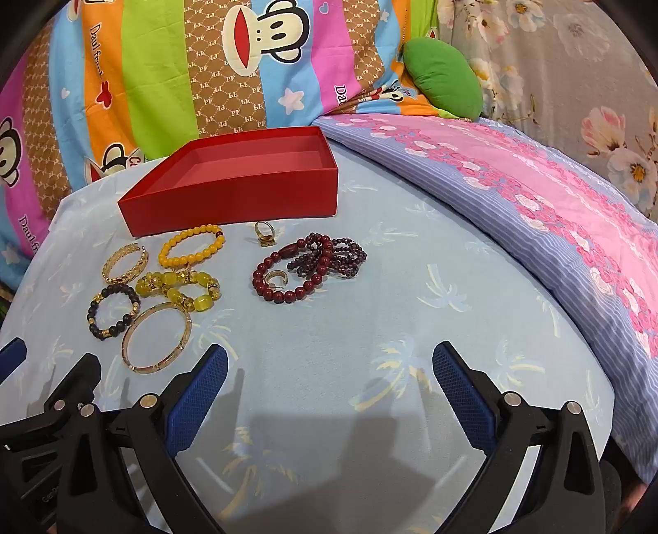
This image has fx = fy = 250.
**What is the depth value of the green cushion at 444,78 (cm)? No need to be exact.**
roughly 57 cm

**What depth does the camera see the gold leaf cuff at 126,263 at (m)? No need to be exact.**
roughly 0.20 m

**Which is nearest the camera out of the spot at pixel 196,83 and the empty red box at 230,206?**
the empty red box at 230,206

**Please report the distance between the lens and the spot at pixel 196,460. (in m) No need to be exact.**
roughly 0.09 m

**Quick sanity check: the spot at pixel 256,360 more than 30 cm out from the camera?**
no

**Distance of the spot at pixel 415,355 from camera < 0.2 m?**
yes

